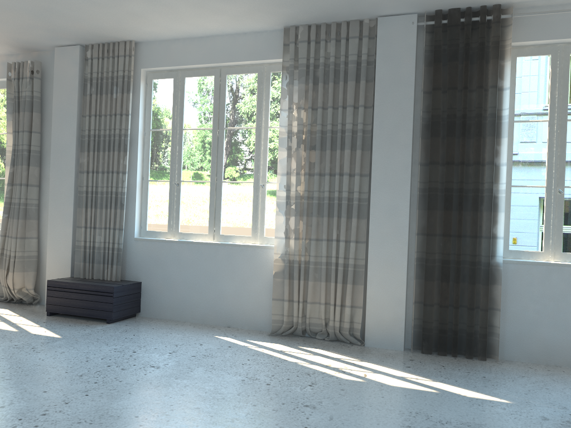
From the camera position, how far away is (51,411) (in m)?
2.97

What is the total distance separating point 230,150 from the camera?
557 centimetres

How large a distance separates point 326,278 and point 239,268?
100 cm

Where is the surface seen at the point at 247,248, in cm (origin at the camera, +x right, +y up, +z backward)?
(-42, -31, -537)

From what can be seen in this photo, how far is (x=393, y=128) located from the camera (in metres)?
4.76

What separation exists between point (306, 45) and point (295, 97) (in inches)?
20.7

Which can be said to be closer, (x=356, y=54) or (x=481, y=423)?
(x=481, y=423)

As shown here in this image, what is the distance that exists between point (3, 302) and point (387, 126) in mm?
5212

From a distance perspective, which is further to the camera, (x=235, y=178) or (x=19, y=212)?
(x=19, y=212)

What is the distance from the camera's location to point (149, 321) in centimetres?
556

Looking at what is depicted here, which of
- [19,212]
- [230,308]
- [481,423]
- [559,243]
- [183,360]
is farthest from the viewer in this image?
[19,212]

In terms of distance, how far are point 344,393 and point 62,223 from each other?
4.21 meters

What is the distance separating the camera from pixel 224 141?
559 centimetres

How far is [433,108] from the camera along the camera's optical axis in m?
4.63

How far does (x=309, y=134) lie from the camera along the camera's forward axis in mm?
5064

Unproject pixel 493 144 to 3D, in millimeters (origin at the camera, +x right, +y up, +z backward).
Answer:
(1881, 689, -4466)

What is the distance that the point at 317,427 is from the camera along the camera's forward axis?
9.49 feet

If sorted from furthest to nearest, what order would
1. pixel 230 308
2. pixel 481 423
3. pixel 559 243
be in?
pixel 230 308 → pixel 559 243 → pixel 481 423

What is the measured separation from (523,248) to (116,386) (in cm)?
369

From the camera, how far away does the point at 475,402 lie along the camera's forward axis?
3.40m

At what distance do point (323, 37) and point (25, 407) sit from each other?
413cm

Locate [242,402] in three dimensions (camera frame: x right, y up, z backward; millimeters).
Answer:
(-283, -1193, -3243)

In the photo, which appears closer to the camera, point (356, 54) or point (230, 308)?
point (356, 54)
